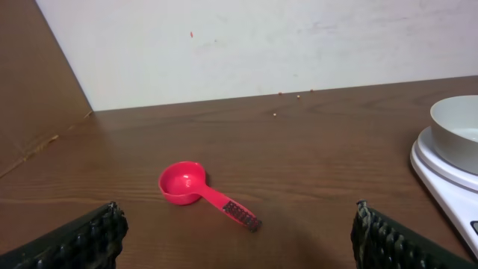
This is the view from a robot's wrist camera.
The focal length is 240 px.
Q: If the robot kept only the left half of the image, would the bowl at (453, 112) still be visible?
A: no
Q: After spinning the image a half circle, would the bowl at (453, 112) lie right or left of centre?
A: left
